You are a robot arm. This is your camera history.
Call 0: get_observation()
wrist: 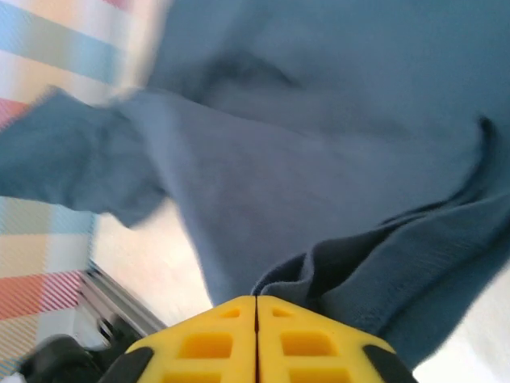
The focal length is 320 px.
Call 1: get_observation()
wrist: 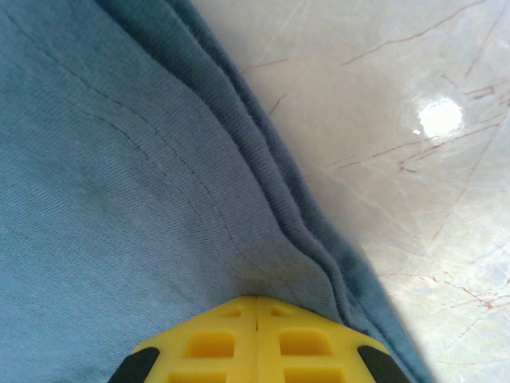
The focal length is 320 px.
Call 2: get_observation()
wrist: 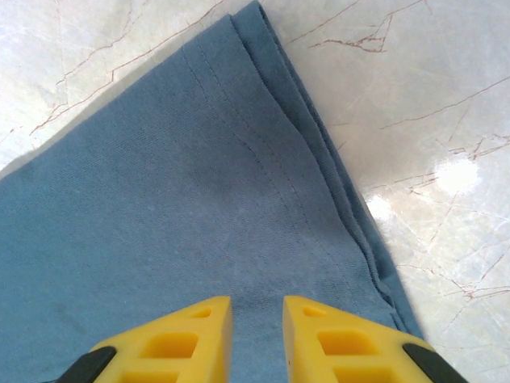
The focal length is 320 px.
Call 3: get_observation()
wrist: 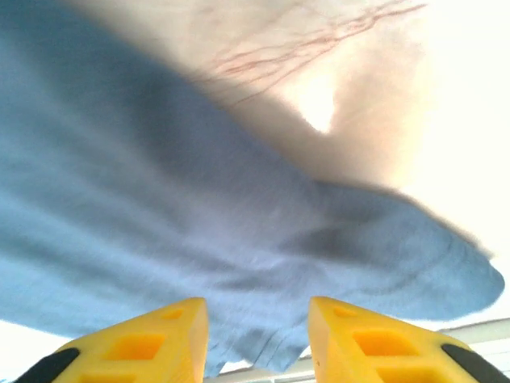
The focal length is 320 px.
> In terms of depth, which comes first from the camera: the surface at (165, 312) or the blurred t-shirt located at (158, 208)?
surface at (165, 312)
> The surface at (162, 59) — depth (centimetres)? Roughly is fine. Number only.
6
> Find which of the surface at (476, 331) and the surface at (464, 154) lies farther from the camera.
surface at (476, 331)
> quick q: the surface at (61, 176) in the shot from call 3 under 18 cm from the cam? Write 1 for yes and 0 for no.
1
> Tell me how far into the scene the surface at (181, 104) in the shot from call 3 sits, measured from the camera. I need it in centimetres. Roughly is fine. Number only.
7
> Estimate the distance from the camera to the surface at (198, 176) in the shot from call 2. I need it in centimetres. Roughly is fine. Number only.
12
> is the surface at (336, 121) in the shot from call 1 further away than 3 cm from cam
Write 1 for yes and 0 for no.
1
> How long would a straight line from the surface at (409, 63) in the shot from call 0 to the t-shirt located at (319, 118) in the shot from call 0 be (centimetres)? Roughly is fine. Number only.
8
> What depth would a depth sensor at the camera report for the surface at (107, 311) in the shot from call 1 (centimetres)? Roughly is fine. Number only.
10
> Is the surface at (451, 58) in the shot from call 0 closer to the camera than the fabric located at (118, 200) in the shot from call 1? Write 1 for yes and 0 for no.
0
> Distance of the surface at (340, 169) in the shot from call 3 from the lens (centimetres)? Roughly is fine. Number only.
8
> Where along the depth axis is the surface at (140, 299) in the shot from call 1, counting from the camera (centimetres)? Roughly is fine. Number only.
9
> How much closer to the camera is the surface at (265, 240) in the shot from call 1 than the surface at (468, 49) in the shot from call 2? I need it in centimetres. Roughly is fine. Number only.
2
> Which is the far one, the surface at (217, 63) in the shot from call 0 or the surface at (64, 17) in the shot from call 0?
surface at (64, 17) in the shot from call 0
